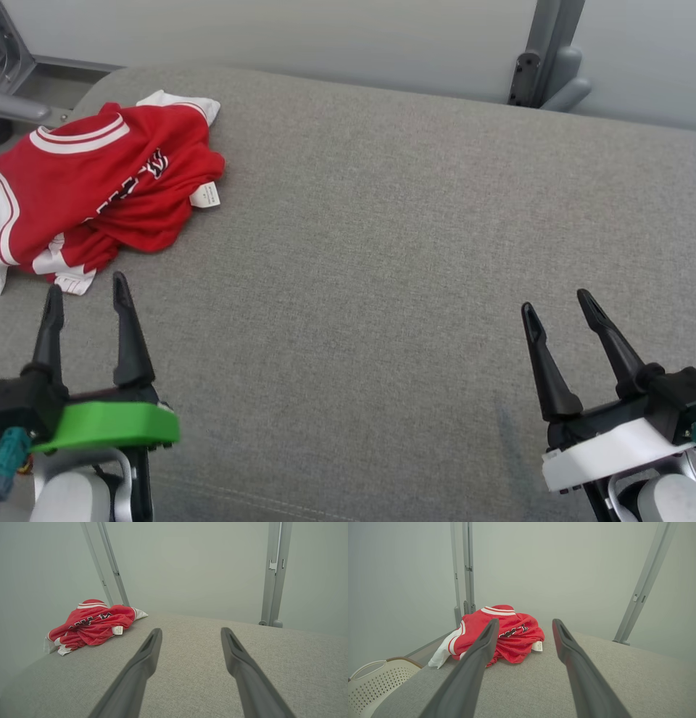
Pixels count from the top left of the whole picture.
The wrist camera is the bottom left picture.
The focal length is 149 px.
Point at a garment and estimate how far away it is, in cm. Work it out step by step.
Location: (92, 625)
Edge pixels: (44, 646), (127, 606)
Size in the image = sqrt((127 - 44)^2 + (646 - 606)^2) = 92 px
Actual size: about 27.7 cm
Distance = focal length * actual size / size in the image = 149 * 27.7 / 92 = 44.9 cm
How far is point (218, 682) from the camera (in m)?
0.25
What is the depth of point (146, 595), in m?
1.04
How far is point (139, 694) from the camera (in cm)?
6.9
